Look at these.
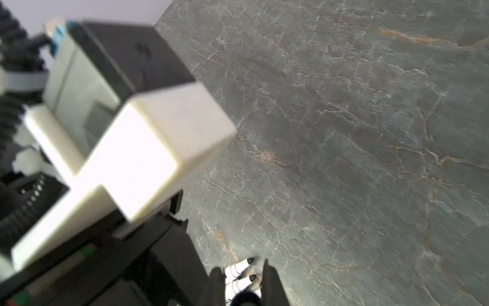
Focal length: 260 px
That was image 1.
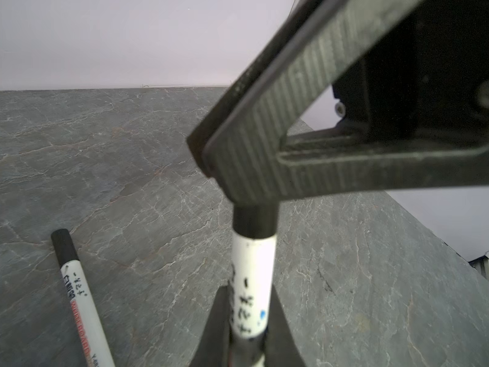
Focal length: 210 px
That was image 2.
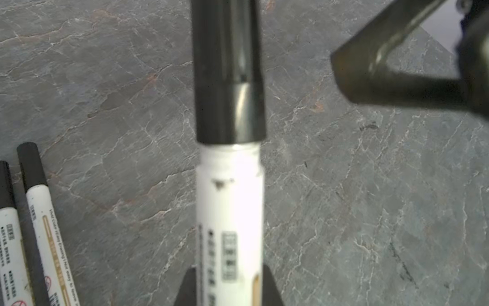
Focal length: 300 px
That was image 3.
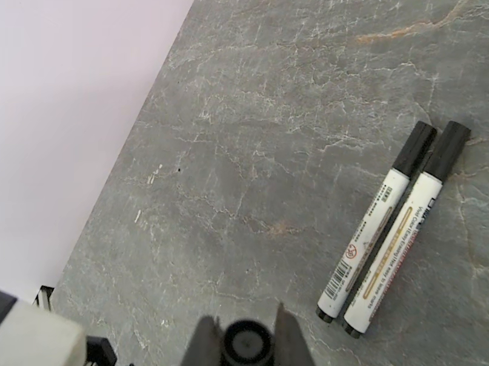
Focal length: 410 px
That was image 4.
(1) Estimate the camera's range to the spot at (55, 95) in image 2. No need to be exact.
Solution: 12 inches.
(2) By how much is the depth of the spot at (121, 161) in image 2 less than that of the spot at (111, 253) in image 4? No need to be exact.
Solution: 12 inches.
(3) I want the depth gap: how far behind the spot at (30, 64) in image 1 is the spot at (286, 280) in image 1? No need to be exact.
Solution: 7 inches.
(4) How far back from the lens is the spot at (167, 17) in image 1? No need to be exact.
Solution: 20 inches.
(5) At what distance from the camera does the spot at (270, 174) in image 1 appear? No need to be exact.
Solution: 11 inches.
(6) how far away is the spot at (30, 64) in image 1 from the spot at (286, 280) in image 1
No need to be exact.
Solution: 9 inches.
